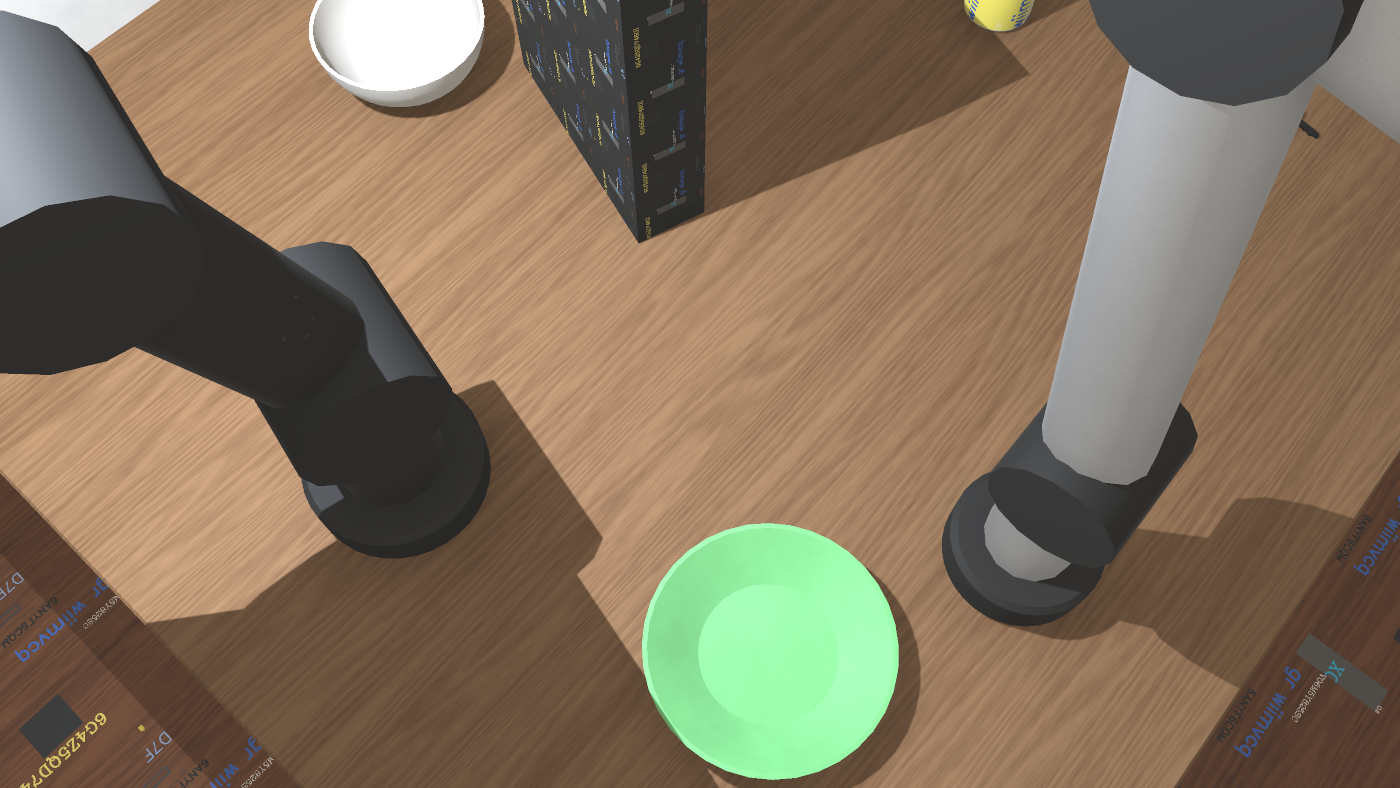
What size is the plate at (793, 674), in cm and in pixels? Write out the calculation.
True span ~ 15.3 cm
Opposite edges: (679, 560), (861, 742)
Apparent span = sqrt((861 - 679)**2 + (742 - 560)**2) = 257 px
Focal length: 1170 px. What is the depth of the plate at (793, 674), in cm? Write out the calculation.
Distance from the camera = focal length * true span / apparent span = 1170 * 15.3 / 257 = 69.7 cm
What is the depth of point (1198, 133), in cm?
37.1
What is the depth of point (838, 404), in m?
0.80
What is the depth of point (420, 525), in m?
0.72
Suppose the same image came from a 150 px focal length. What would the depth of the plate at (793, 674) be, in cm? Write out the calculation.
Distance from the camera = focal length * true span / apparent span = 150 * 15.3 / 257 = 8.9 cm
